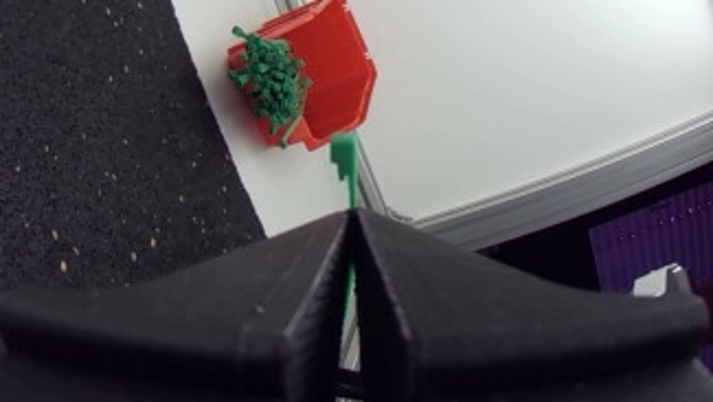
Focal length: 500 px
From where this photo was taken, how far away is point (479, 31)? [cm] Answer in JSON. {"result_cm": 76.9}
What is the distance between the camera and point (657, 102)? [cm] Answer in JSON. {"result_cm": 75.7}
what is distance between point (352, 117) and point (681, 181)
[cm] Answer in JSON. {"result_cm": 251.5}
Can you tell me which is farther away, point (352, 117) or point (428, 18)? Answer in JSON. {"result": "point (428, 18)"}
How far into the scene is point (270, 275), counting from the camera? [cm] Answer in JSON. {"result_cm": 6.7}
